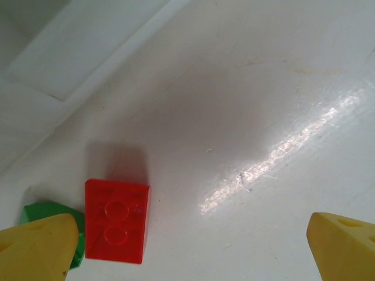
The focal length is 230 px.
What left-right shift would put the TCP in line with the red lego at 115,221? Reply in plain English. Looks like 4.0 centimetres to the left.
What left-right shift would put the TCP in line with the green lego at 36,212? Reply in plain English. Looks like 8.9 centimetres to the left.
distance from camera to the red lego at 115,221? Reply in plain English. Around 12.1 centimetres.
From the fingertips, how far forward (along the gripper axis) is the green lego at 36,212? Reply in plain English. Estimated 3.1 centimetres.
